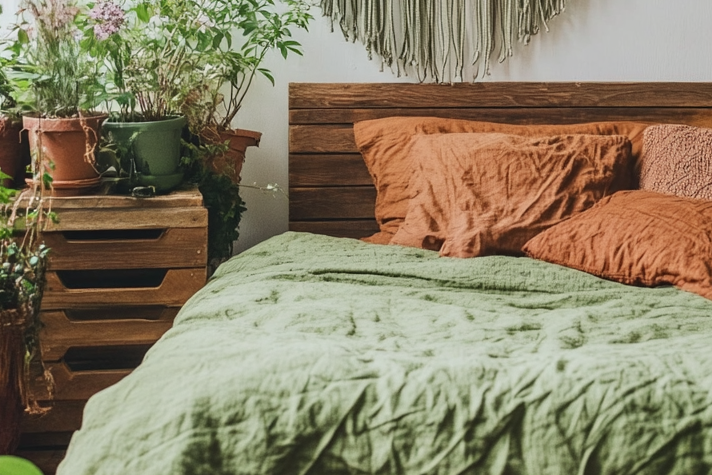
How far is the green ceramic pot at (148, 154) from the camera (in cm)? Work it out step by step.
Opposite edges: (101, 148), (180, 148)
True span ≈ 17.1 cm
Span in pixels = 180 − 101 = 79 px
Focal length ≈ 1160 px
Depth = focal length × true span ÷ span in pixels = 1160 × 17.1 ÷ 79 = 251.1 cm
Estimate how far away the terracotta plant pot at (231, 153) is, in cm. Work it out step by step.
Opposite edges: (201, 134), (261, 134)
True span ≈ 14.7 cm
Span in pixels = 261 − 201 = 60 px
Depth = focal length × true span ÷ span in pixels = 1160 × 14.7 ÷ 60 = 284.2 cm
